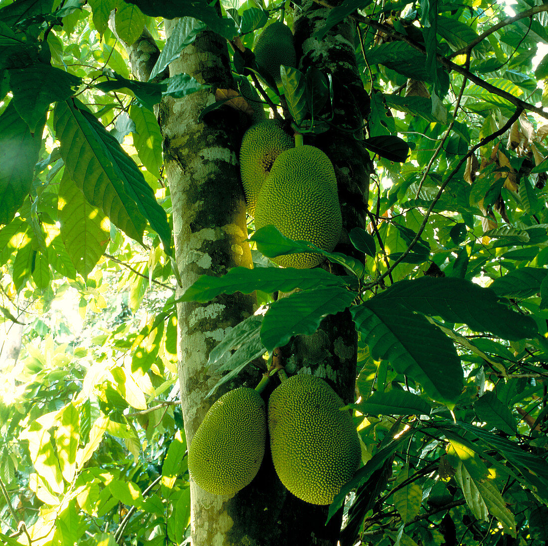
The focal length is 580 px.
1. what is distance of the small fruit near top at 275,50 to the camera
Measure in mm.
about 1992 millimetres
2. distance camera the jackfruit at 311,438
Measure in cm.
about 141.0 centimetres
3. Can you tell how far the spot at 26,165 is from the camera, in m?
about 1.165 metres
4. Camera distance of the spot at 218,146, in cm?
about 178.7 centimetres
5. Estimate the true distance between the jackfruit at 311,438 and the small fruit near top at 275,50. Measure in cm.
about 130.0 centimetres
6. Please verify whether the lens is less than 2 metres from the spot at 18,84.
yes
